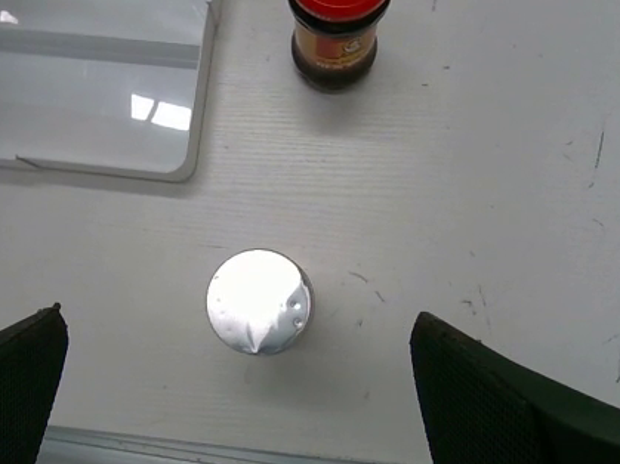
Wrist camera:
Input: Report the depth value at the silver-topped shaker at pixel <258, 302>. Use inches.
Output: 12.0 in
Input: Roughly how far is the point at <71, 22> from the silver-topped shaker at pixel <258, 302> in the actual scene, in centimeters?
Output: 32.4 cm
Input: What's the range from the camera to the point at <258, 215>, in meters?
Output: 0.464 m
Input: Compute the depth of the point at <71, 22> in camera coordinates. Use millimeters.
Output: 477 mm
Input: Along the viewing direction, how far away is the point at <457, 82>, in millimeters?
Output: 475 mm
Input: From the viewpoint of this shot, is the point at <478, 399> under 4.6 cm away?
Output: no
